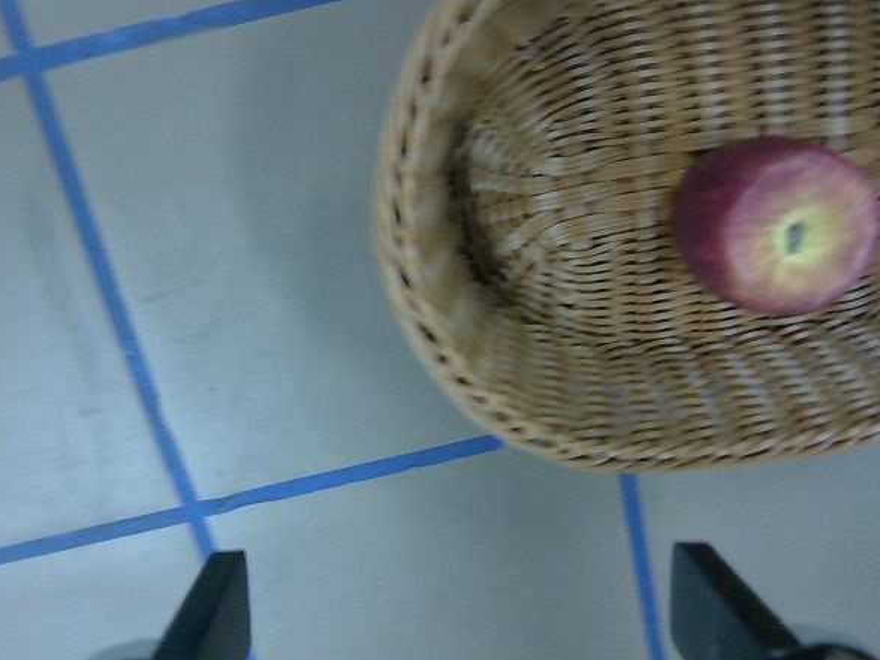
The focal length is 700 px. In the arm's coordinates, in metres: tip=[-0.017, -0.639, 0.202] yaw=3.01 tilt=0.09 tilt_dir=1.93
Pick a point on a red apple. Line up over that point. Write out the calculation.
Red apple: pixel (775, 213)
Going straight down, the gripper lands at: (410, 349)
Offset right in the picture ≈ 0.140 m
Offset up in the picture ≈ 0.071 m
Picture right, in the arm's axes = (cos(yaw), sin(yaw)) = (cos(3.01), sin(3.01)) = (-0.991, 0.131)
Picture up, in the arm's axes = (-sin(yaw), cos(yaw)) = (-0.131, -0.991)
Move = offset right * picture right + offset up * picture up = 0.140 * (-0.991, 0.131) + 0.071 * (-0.131, -0.991) = (-0.148, -0.052) m
Goal = tip + move = (-0.017, -0.639) + (-0.148, -0.052) = (-0.165, -0.691) m
Length of the move = sqrt((-0.148)^2 + (-0.052)^2) = 0.157 m
Lined up to begin with (within 0.02 m)? 0.157 >= 0.02, so no
